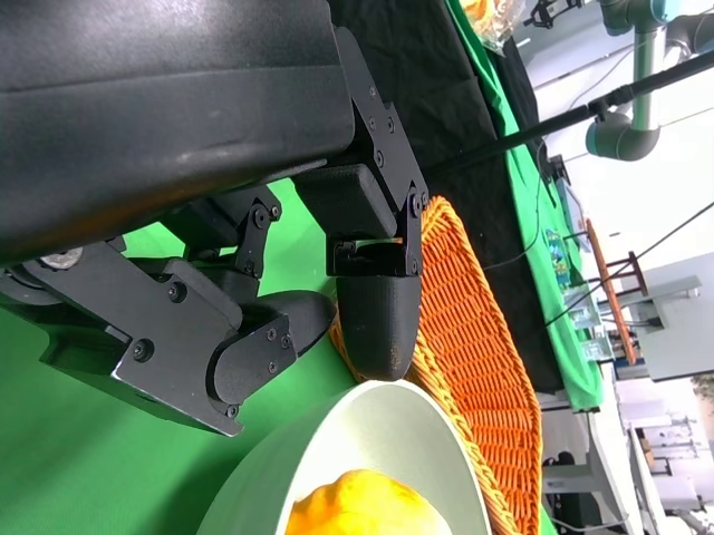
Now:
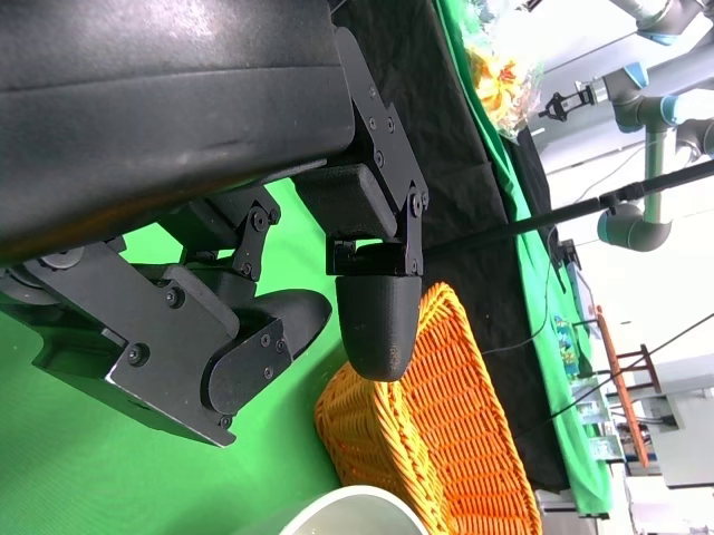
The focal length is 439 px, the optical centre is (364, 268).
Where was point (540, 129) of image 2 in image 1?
[526, 40]
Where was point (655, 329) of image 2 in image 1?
[642, 233]
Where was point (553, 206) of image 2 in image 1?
[541, 119]
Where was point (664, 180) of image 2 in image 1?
[654, 80]
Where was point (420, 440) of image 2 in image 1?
[426, 346]
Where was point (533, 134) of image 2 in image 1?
[519, 45]
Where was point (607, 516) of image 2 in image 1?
[598, 409]
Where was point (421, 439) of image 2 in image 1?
[427, 346]
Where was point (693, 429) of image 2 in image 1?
[677, 328]
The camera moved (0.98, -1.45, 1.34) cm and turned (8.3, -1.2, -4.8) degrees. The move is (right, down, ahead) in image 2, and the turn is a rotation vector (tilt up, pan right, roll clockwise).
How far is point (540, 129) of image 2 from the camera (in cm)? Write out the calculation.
In image 1: (526, 40)
Lens distortion: small
Without the rotation = (526, 40) rotated by (-8.3, 1.2, 4.8) degrees = (542, 128)
Disparity in x = 542 - 540 = 2 px, too small to triangulate
Depth: about 143.7 cm
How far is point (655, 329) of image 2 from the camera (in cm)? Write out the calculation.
In image 1: (642, 233)
Lens distortion: small
Without the rotation = (642, 233) rotated by (-8.3, 1.2, 4.8) degrees = (655, 321)
Disparity in y = 321 - 329 = -8 px, too small to triangulate
Depth: about 186.1 cm
